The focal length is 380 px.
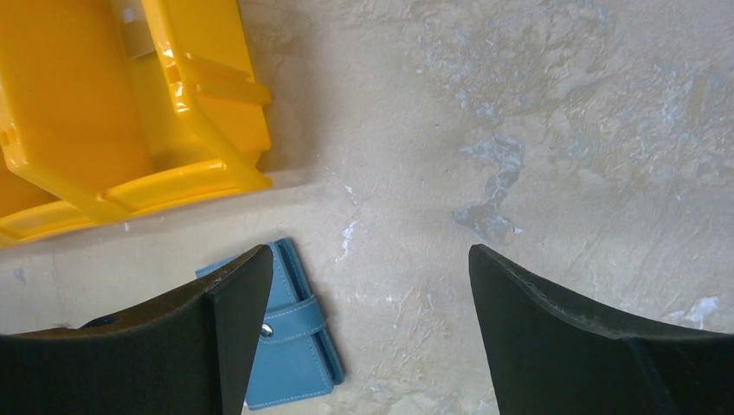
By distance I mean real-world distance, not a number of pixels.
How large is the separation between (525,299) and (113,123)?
27.2 cm

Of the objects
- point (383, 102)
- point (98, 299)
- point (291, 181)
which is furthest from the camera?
point (98, 299)

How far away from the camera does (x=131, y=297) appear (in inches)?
11.99

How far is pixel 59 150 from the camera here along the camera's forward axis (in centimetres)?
21.2

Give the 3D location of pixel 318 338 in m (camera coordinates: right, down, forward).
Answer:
(-0.036, 0.080, 0.240)

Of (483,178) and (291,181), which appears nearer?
(483,178)

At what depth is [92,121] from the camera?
232mm

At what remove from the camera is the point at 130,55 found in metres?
0.259

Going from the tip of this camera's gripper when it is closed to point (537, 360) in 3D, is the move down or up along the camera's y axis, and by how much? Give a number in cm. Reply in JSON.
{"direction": "down", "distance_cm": 1.9}

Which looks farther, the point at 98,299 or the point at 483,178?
the point at 98,299

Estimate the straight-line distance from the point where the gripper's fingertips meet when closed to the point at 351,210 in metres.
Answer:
0.085

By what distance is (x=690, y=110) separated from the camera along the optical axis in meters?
0.171

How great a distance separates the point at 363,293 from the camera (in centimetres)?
23.8

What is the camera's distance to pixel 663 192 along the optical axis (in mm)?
179

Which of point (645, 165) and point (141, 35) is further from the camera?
point (141, 35)

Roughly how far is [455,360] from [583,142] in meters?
0.142

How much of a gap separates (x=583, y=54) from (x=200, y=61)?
7.19 inches

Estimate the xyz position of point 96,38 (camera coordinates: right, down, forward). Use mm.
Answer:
(-183, -116, 245)

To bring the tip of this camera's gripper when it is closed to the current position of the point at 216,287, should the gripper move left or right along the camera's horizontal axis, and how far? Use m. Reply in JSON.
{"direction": "left", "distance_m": 0.039}

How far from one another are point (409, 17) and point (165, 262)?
0.802 ft

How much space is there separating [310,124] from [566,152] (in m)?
0.145

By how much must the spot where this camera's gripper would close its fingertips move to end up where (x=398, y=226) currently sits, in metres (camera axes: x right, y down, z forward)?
(0.016, -0.007, 0.074)

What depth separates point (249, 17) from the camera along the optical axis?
23.2cm

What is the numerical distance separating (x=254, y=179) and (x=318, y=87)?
0.068 m

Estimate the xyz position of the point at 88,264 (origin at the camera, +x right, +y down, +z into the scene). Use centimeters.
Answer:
(-24.1, 4.2, 31.4)

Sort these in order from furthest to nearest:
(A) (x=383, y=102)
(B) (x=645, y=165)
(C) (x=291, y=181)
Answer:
(C) (x=291, y=181) → (A) (x=383, y=102) → (B) (x=645, y=165)

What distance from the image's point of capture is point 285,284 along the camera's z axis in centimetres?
23.6
